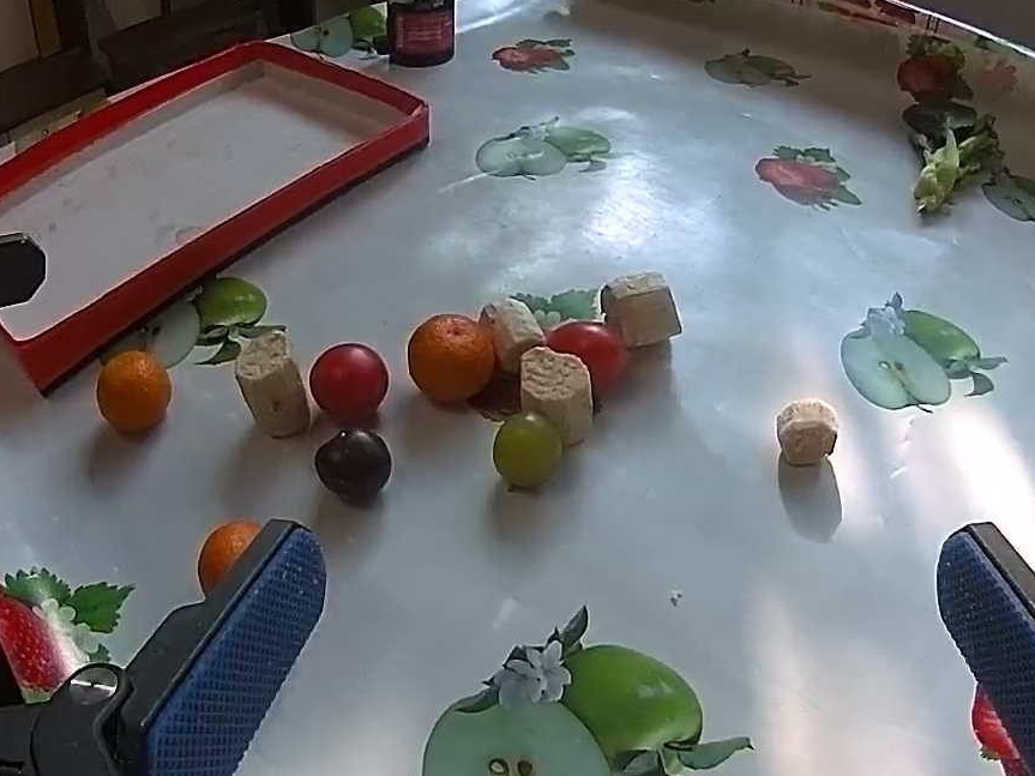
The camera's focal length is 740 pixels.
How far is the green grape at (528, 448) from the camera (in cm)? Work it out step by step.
Real size: about 2.8 cm
Endpoints: (528, 413), (528, 488)
Size in the image = 488 - 413 = 75 px
Depth = focal length * real size / size in the image = 740 * 2.8 / 75 = 27.6 cm
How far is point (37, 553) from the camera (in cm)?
21.2
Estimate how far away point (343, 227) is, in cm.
39.7
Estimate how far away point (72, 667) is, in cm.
17.8
